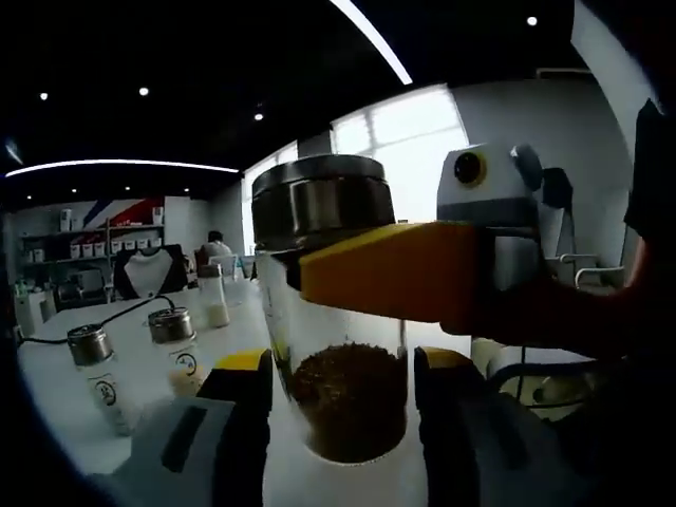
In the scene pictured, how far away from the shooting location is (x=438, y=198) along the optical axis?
15.3 centimetres

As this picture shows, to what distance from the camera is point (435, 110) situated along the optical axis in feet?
6.59

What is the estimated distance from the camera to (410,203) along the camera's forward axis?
7.607ft

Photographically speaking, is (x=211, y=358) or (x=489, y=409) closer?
(x=489, y=409)

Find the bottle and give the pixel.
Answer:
[346,396]

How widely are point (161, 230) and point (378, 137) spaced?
4.61m

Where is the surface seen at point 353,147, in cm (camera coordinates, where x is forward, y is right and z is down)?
(265.9, 10.7, -136.5)

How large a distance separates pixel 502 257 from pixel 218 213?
5526 mm

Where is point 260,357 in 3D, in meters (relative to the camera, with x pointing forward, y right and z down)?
(0.099, -0.044, 0.054)

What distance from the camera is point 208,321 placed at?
1.155 ft

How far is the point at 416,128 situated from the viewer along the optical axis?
2.17 m

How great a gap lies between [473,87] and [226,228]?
16.591 ft

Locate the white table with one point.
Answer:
(63, 444)

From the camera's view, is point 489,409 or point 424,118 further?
point 424,118

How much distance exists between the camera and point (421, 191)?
7.324 ft

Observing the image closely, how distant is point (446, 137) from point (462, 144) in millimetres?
192

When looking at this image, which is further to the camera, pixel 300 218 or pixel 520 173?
pixel 520 173

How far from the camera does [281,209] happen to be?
65 millimetres

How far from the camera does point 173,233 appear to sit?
12.490 feet
